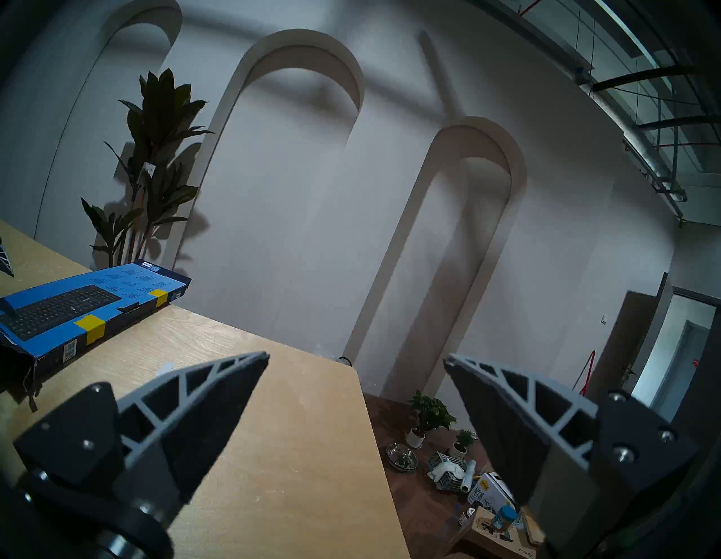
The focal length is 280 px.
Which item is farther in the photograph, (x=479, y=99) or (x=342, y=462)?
(x=479, y=99)

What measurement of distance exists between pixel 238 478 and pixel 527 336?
2.336 meters

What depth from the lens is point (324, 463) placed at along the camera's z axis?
14.10 inches

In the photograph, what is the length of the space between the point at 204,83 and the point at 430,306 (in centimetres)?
214.9

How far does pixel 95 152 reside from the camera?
154.4 centimetres

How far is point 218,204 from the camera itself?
5.793 ft

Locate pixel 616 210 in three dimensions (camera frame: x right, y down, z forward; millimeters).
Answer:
(2582, -684, 2285)

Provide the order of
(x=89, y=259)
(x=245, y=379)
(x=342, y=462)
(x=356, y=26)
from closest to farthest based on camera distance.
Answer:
(x=245, y=379), (x=342, y=462), (x=356, y=26), (x=89, y=259)

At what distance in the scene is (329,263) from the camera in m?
1.742

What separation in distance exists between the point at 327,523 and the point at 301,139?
1958mm

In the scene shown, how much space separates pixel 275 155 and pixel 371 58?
872mm

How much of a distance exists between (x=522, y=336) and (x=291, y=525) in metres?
2.277

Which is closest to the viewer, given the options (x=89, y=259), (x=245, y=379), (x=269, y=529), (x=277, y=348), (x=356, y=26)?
(x=245, y=379)

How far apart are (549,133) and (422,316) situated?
170.3 cm

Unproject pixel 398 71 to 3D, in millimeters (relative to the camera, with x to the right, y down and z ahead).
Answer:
(265, -1320, 1596)

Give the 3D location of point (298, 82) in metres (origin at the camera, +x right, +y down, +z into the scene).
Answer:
(-0.390, -1.317, 1.698)

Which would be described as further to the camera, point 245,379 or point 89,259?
point 89,259

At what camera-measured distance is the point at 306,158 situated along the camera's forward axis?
5.899 ft

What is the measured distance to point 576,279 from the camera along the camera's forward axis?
206.2 centimetres

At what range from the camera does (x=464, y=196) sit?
2005mm

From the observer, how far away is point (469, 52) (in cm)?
163.5

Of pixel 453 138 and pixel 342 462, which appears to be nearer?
pixel 342 462

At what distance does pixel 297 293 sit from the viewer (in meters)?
1.746
